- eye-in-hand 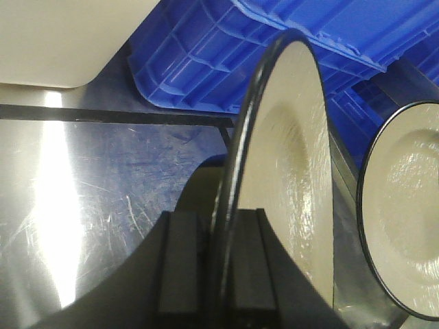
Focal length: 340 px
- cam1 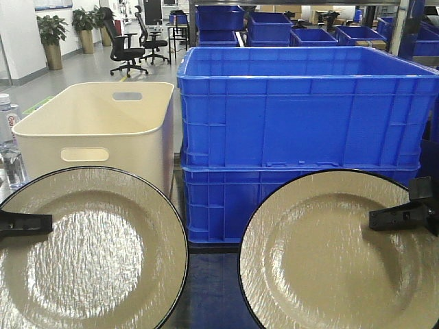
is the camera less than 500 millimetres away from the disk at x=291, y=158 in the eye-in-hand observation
Yep.

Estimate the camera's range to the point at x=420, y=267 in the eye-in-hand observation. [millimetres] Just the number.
373

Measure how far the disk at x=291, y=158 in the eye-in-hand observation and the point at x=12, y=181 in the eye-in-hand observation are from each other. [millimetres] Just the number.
222

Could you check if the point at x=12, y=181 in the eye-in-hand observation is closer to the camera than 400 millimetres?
Yep.

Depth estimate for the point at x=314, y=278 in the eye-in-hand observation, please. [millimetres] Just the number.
234

